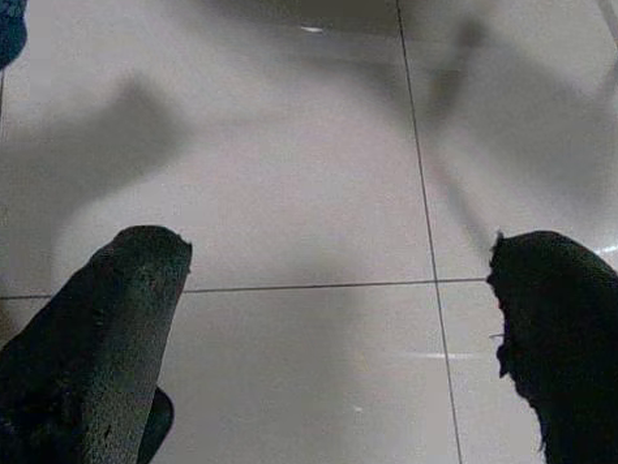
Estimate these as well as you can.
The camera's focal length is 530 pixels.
The distance between the lens and the spot at pixel [415, 87] is 820 mm.
Judging by eye, the spot at pixel [82, 196] is 635 mm from the camera.
Between the spot at pixel [524, 267] and the spot at pixel [248, 319], the object deeper in the scene is the spot at pixel [248, 319].
A string stretched from the spot at pixel [167, 170] to the spot at pixel [133, 55] would measure 173 mm.
The vector from the spot at pixel [524, 267] to the spot at pixel [248, 319] has a length of 585 mm.
The camera sees the spot at pixel [167, 170] at a depth of 672 mm.
The spot at pixel [133, 55] is at a depth of 693 mm.
